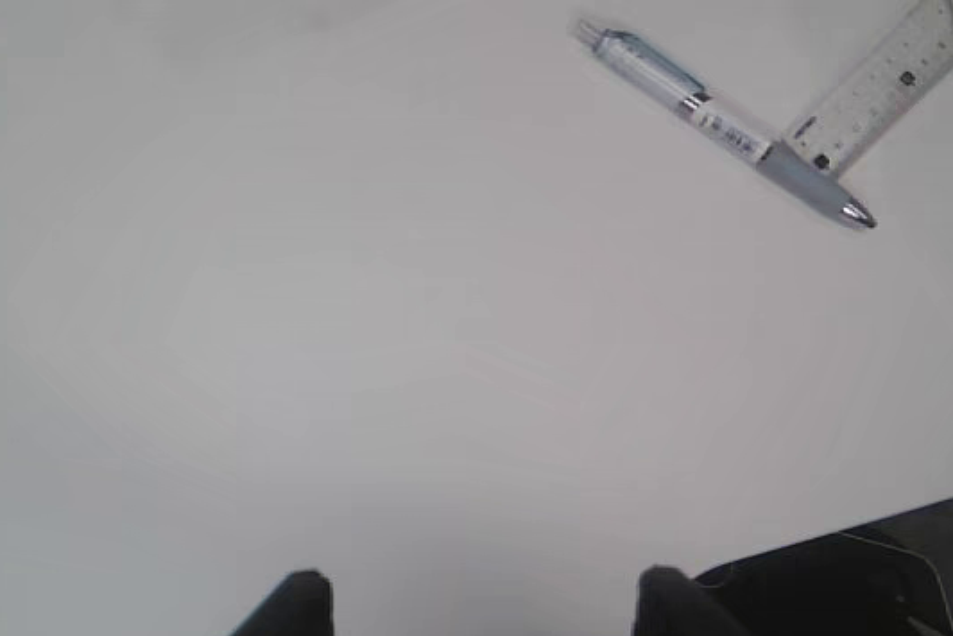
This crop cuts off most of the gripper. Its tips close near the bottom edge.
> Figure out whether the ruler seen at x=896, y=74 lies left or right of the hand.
right
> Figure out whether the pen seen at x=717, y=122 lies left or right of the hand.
right
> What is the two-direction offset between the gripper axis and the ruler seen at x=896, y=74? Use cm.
right: 17.7; up: 6.7
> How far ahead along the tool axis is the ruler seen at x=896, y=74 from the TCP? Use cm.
30.1
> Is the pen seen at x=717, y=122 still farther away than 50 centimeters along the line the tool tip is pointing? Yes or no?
no
